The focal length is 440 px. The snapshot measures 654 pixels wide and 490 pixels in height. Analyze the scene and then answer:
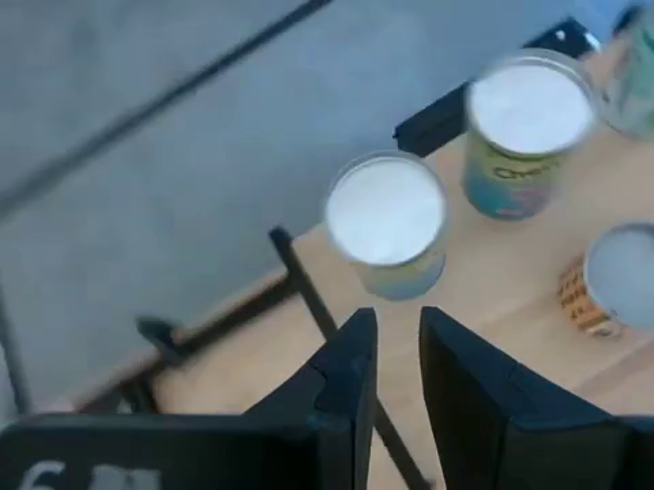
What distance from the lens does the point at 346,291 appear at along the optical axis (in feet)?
1.086

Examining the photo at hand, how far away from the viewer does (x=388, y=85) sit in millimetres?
1547

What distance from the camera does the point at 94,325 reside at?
1.534 metres

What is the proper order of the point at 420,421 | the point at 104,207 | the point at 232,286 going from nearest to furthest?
1. the point at 420,421
2. the point at 232,286
3. the point at 104,207

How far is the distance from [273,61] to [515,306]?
1.627 metres

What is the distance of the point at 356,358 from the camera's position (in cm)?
7.6

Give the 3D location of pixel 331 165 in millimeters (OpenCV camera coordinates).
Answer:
(19, -269, 1495)

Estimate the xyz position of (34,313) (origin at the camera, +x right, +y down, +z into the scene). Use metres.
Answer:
(-1.034, 0.245, 1.613)

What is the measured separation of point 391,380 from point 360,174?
14.7cm

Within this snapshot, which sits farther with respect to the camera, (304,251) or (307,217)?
(307,217)

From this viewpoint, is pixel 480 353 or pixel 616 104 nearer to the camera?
pixel 480 353

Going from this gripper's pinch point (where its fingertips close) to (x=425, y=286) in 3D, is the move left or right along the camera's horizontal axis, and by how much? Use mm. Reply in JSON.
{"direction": "right", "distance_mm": 52}

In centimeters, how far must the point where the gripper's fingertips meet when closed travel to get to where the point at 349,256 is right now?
13.0

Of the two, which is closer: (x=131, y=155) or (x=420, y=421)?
(x=420, y=421)

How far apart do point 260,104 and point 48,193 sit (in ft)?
2.991

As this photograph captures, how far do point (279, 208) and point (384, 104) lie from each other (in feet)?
1.688

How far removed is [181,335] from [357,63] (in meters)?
1.375

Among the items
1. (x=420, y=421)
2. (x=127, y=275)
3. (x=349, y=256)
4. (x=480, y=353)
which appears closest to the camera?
(x=480, y=353)

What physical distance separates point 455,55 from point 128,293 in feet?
4.592

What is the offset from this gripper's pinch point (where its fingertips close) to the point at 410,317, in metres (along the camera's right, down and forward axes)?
(0.044, 0.032, 0.206)

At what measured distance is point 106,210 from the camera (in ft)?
5.500

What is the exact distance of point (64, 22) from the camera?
2.075 metres

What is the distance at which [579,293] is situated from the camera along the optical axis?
0.825 ft

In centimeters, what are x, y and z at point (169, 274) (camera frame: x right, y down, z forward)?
(-52.9, 9.9, 152.0)

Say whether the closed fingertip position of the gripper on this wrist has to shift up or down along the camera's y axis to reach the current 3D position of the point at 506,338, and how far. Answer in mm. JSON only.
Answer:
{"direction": "down", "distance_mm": 44}

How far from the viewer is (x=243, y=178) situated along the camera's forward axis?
1.567 metres

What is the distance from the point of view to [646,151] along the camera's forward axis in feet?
1.012
